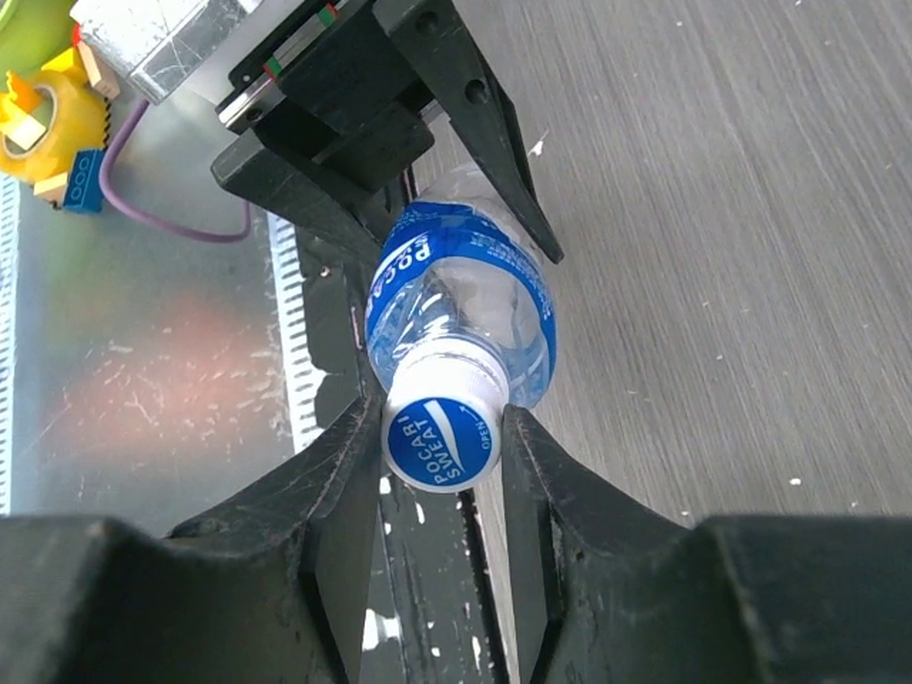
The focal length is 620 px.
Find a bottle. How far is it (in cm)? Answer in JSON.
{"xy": [460, 312], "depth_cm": 18.1}
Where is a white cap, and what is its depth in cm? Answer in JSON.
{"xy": [448, 398], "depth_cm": 13.7}
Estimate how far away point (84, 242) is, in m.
0.633
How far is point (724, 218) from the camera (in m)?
0.388
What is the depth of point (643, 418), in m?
0.383
